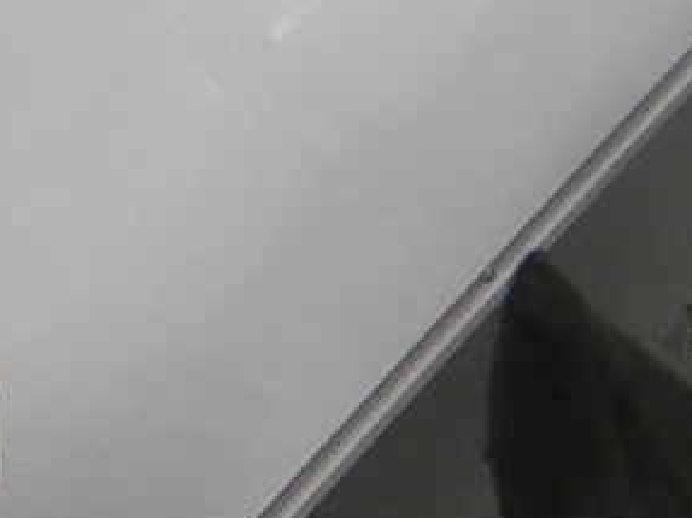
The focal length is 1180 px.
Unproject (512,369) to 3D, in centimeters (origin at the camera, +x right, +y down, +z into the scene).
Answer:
(1.6, 1.0, 11.7)

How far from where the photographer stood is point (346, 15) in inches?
14.34

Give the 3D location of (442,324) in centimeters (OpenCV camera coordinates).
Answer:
(3.6, 2.4, 45.4)

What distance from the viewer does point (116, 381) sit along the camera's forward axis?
37.3cm

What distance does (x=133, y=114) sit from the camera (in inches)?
13.19

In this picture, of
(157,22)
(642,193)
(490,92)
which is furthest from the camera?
(642,193)

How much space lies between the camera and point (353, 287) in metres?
0.42

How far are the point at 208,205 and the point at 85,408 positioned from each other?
0.07 meters

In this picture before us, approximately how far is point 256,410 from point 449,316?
85mm

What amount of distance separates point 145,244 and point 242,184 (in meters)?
0.04

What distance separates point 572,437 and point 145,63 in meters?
0.25

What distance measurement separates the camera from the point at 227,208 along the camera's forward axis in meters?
0.37

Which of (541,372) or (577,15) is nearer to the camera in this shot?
(541,372)

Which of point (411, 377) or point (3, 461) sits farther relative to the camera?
point (411, 377)

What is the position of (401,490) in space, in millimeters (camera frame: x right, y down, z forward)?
(50, 213, 1157)

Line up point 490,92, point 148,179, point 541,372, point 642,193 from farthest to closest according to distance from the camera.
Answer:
point 642,193 → point 490,92 → point 148,179 → point 541,372

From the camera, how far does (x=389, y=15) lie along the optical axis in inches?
14.75

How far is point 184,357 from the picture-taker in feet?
1.26

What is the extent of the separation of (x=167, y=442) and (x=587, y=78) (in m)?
0.20

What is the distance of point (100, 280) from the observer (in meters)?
0.35

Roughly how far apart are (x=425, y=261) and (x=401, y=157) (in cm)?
4.7

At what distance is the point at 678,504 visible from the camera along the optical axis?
8.7 cm

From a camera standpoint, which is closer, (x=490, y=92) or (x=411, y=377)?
(x=490, y=92)
